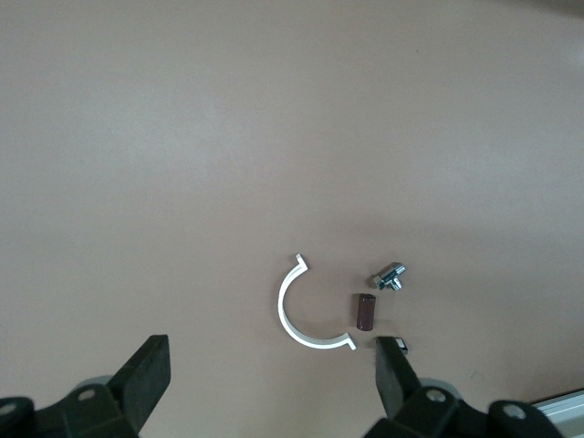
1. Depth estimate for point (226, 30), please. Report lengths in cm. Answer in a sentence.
That's 58.4 centimetres.
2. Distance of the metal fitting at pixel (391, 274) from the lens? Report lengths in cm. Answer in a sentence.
The depth is 62.4 centimetres.
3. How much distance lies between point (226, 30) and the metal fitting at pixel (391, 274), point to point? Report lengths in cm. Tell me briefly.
About 50.1 centimetres.
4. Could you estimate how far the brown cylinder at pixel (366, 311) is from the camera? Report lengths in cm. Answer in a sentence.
It's 63.0 centimetres away.
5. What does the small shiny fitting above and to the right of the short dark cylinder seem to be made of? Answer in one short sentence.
It seems to be made of metal.
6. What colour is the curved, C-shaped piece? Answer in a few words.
White
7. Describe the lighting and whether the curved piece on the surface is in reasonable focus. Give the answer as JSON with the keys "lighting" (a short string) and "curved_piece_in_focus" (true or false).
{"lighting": "soft and fairly dim, with faint shadows", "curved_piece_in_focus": true}
